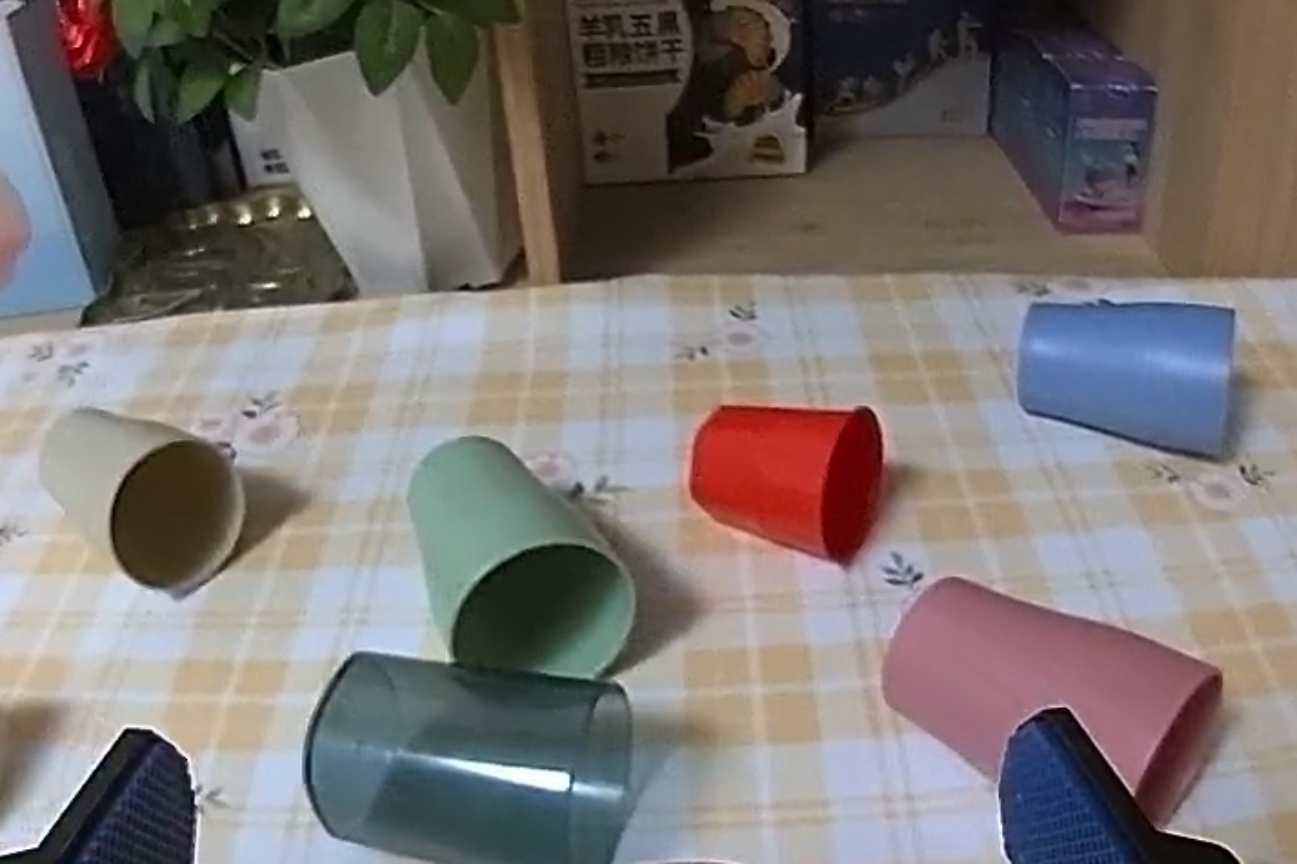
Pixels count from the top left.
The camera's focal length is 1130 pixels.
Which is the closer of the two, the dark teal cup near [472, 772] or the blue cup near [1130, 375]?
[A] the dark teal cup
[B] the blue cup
A
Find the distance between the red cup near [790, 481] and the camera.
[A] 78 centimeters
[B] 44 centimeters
B
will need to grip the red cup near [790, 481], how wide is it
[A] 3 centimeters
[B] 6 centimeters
B
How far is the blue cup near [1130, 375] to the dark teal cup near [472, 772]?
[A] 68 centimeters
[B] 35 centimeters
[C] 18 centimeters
B
